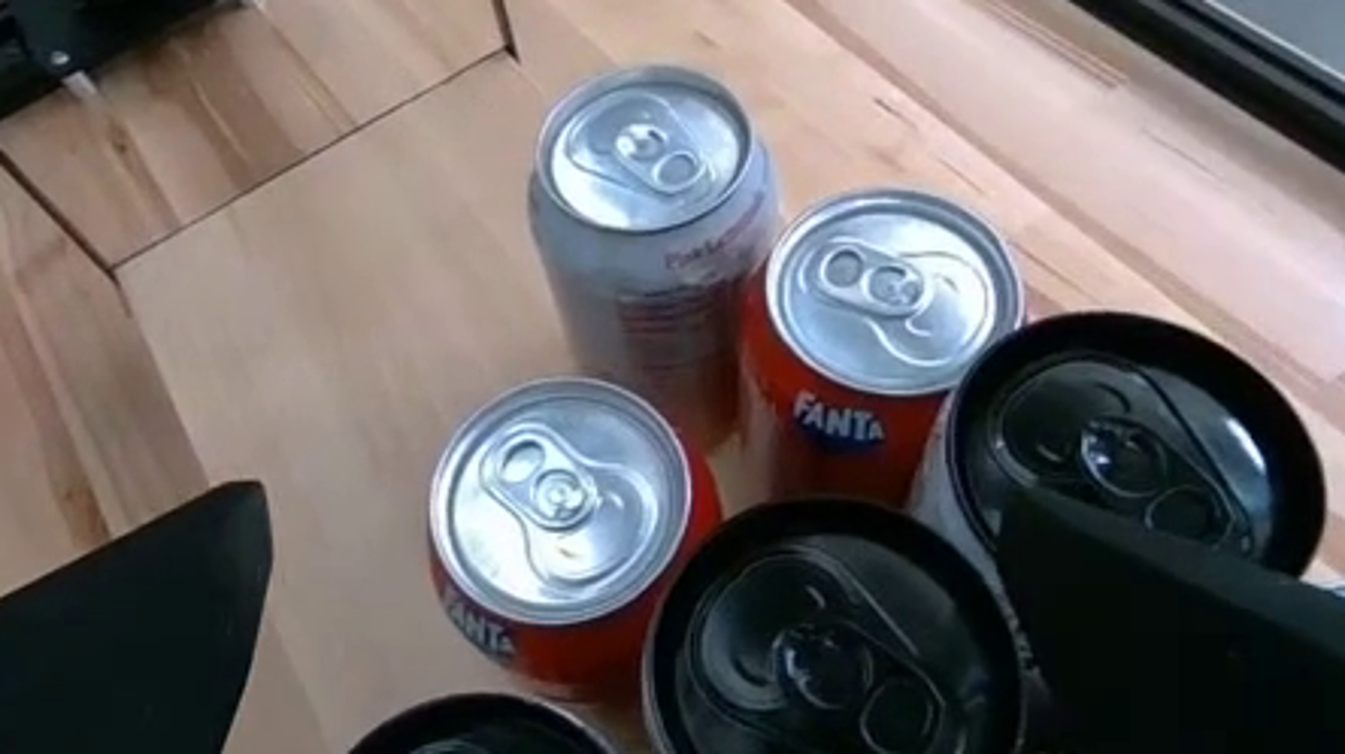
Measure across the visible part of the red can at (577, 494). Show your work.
True size: about 6.2 cm
Opposite edges: (497, 662), (627, 392)
Size in pixels = sqrt((627 - 497)^2 + (662 - 392)^2) = 300 px
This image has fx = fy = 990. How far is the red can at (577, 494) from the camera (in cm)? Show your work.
Distance = focal length * true size / size in pixels = 990 * 6.2 / 300 = 20.5 cm
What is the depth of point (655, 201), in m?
0.241
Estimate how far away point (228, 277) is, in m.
0.407
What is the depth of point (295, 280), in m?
0.400
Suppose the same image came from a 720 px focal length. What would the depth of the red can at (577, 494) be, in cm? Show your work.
Distance = focal length * true size / size in pixels = 720 * 6.2 / 300 = 14.9 cm
